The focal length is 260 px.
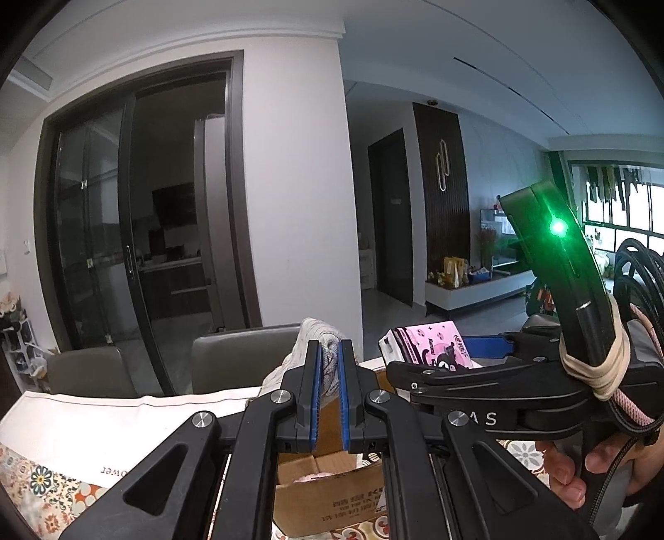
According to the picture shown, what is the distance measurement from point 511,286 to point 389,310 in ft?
4.971

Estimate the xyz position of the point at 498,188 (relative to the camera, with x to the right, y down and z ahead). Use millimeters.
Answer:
(2192, -1218, 2603)

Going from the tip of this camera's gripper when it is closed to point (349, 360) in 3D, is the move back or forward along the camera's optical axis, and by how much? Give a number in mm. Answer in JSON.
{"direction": "back", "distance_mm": 25}

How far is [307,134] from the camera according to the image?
1.203m

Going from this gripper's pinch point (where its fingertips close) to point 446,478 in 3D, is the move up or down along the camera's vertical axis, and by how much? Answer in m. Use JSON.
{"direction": "down", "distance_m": 0.024}

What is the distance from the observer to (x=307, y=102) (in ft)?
3.783

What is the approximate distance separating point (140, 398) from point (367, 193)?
3.526m

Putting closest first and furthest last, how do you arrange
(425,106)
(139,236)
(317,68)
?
(317,68), (425,106), (139,236)

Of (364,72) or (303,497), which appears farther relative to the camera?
(364,72)

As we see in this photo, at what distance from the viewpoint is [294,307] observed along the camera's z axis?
1.393 meters

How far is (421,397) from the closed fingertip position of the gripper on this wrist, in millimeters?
54

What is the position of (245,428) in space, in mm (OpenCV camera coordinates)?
(-25, 43, 64)

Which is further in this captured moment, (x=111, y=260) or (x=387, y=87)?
(x=111, y=260)

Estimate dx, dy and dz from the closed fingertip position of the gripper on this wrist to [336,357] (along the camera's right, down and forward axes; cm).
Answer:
(0.4, 0.0, -1.5)

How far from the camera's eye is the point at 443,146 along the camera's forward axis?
217.4 centimetres

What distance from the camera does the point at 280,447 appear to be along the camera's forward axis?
0.067 m

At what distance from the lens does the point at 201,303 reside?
298.9 cm

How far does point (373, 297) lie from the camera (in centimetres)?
338.5

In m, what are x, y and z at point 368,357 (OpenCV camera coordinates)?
(0.315, 0.590, 1.945)

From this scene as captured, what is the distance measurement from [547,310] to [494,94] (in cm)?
289.7

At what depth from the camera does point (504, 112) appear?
2.150 m

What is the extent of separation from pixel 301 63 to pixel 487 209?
102.54 inches

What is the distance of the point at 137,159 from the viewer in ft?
7.986

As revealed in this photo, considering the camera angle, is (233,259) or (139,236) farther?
(139,236)

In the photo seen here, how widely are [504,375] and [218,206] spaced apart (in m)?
1.469

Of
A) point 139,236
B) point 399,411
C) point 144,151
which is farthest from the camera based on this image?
point 139,236

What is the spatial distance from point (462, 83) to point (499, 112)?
0.704 metres
